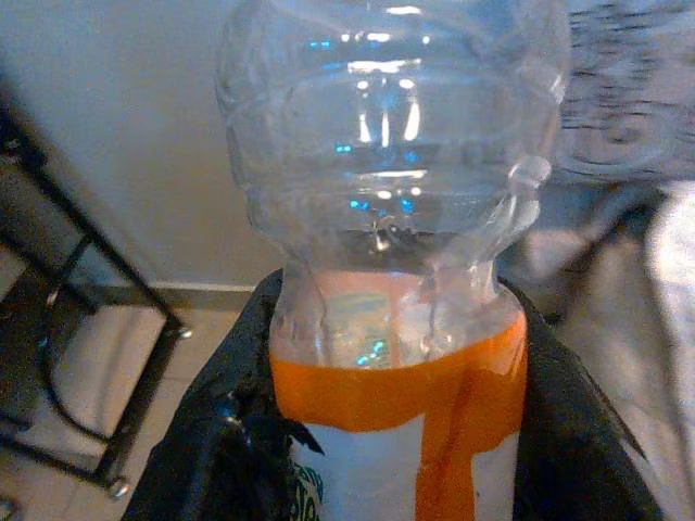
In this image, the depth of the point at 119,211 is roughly 0.85 metres.
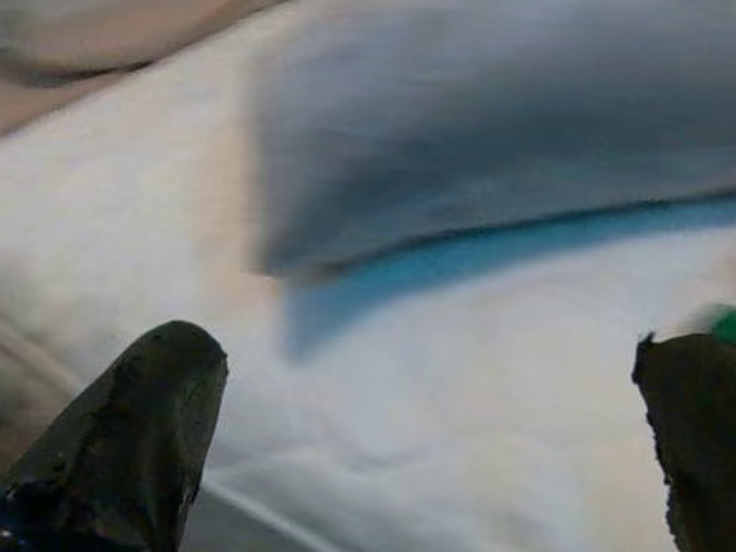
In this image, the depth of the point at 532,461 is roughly 0.31 metres.
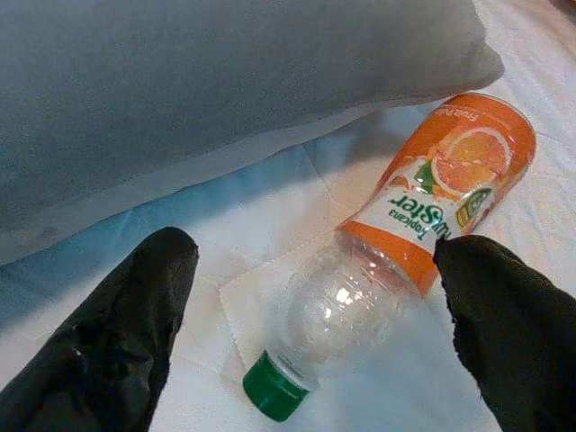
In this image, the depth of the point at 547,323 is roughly 0.06 metres.
